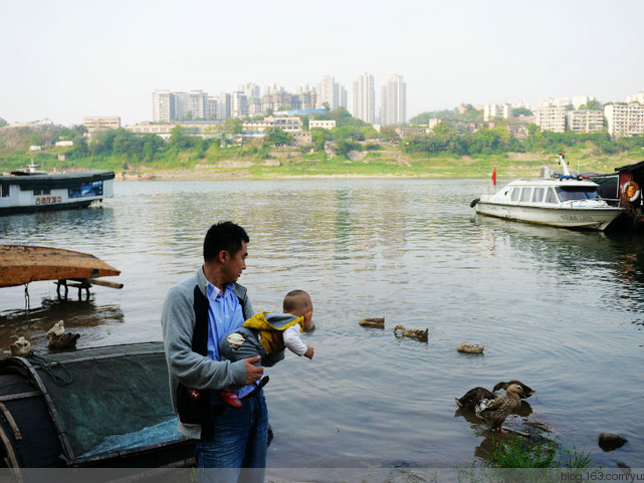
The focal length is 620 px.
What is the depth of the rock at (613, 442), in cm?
691.4
